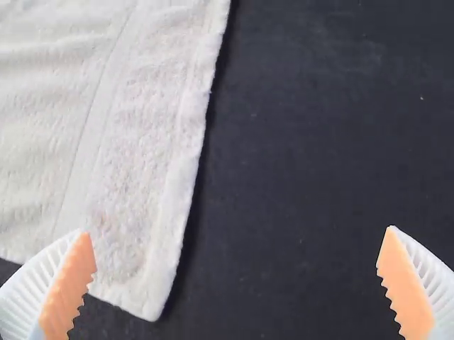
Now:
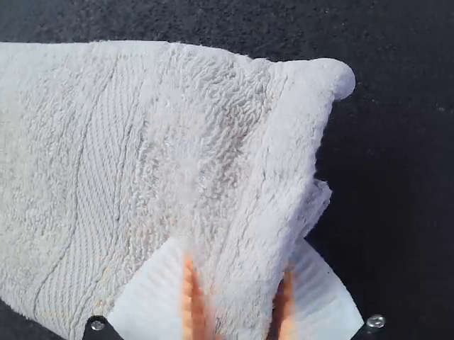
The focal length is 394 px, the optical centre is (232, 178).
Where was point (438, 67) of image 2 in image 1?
[261, 96]
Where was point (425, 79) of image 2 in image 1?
[252, 104]
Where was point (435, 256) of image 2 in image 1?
[262, 194]
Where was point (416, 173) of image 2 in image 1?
[246, 153]
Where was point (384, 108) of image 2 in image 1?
[227, 122]
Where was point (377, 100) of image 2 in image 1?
[223, 119]
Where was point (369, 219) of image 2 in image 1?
[220, 178]
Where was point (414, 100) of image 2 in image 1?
[244, 116]
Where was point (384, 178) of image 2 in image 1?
[227, 157]
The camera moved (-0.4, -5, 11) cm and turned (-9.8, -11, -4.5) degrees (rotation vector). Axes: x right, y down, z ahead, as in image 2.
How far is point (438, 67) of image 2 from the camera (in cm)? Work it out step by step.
In image 1: (261, 96)
Lens distortion: too large to triangulate
Depth ≈ 11.5 cm
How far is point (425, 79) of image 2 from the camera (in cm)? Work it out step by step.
In image 1: (252, 104)
Lens distortion: too large to triangulate
Depth ≈ 11.6 cm
